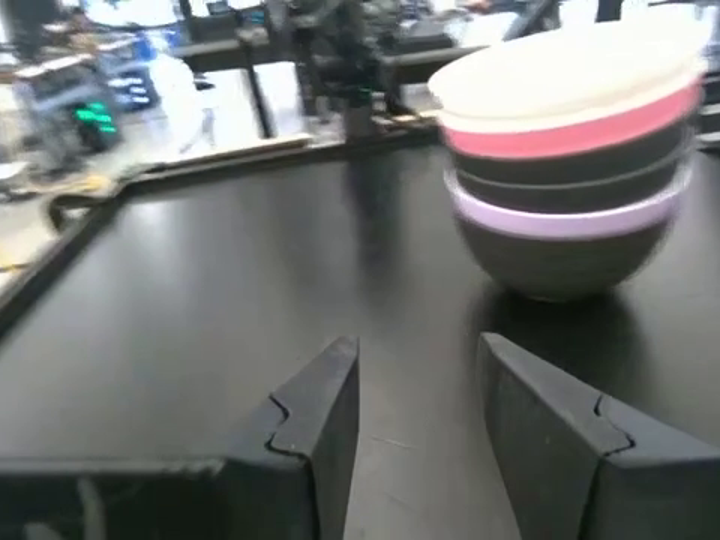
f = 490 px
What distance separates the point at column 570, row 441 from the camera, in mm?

64 millimeters

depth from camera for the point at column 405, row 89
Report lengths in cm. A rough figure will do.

106 centimeters

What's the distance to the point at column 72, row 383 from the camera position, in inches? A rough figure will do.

15 inches

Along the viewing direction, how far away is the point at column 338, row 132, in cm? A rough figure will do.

75 centimeters

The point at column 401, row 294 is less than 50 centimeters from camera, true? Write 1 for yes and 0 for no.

1

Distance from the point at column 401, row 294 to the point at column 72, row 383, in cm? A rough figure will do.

26 centimeters

